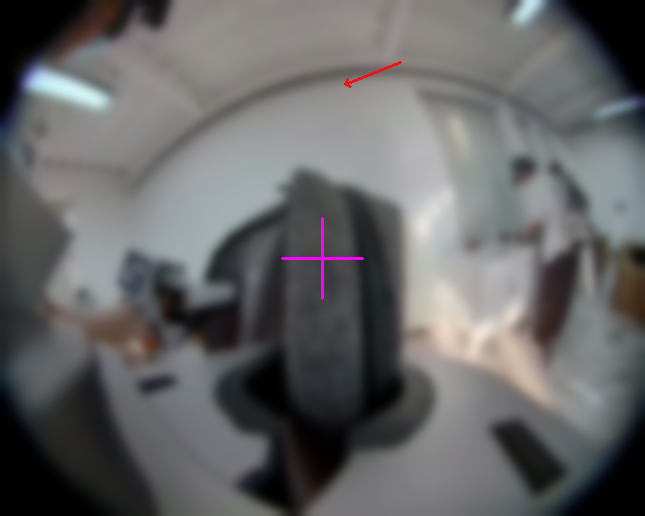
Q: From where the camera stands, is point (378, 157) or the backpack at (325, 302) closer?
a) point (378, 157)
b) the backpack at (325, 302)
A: b) the backpack at (325, 302)
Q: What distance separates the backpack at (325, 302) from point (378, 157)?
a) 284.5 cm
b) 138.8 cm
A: b) 138.8 cm
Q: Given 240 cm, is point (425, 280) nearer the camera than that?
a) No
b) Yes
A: b) Yes
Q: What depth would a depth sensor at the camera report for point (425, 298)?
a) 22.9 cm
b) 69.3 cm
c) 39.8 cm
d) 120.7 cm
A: d) 120.7 cm
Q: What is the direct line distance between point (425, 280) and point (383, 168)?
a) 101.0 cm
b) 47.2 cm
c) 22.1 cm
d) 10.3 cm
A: a) 101.0 cm
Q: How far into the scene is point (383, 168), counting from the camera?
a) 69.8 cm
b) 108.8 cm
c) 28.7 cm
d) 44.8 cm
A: b) 108.8 cm
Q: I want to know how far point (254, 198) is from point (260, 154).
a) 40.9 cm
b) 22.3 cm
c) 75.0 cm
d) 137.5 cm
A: a) 40.9 cm
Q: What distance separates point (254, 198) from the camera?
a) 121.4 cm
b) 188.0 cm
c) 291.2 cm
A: a) 121.4 cm
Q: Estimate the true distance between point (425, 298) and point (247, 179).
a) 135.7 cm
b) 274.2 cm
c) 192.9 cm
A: c) 192.9 cm
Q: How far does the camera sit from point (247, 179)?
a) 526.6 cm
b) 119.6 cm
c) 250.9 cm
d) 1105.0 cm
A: b) 119.6 cm
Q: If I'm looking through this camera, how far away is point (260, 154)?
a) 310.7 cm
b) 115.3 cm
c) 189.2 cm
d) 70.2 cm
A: b) 115.3 cm
